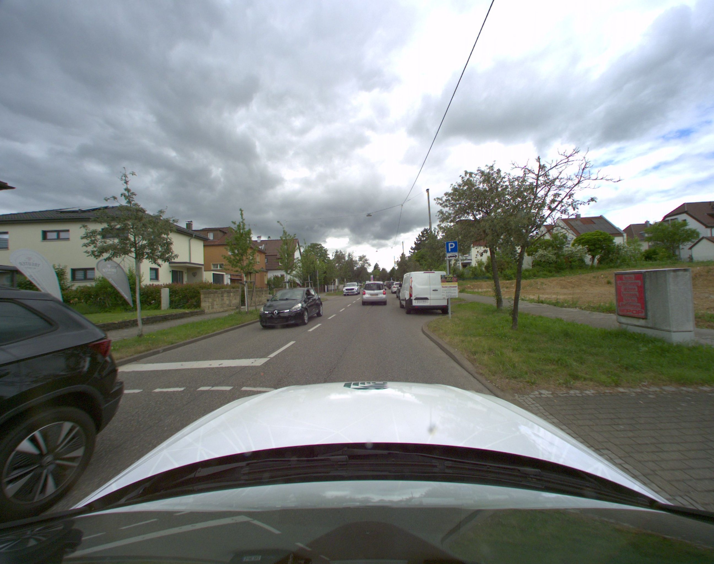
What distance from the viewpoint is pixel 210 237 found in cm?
3513

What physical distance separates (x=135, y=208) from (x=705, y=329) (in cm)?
1442

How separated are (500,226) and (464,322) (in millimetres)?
3580

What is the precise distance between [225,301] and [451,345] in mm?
15309

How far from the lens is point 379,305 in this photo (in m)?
17.5

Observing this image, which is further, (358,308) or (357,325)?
(358,308)

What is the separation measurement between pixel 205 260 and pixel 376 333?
3281 cm

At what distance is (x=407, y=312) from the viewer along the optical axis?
41.2 ft

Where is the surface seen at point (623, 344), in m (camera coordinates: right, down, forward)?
(4.81, 1.16, 4.92)

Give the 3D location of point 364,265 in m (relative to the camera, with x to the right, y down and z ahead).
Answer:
(0.74, -3.98, 72.92)

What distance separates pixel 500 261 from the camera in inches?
1688

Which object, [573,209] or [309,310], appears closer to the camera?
[573,209]

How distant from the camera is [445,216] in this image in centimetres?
1101

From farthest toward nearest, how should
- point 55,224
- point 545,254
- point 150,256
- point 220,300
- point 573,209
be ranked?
point 545,254
point 55,224
point 220,300
point 150,256
point 573,209

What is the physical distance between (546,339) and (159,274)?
26151 mm

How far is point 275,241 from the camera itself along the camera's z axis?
168 feet

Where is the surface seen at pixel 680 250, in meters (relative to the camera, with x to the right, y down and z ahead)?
(62.40, -5.82, 52.36)

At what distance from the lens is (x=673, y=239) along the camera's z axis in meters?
45.5

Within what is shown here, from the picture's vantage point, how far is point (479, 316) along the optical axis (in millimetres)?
10081

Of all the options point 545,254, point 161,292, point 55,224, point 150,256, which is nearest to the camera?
point 150,256

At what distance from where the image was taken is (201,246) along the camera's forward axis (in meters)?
28.0

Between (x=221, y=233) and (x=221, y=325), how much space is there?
2953 cm
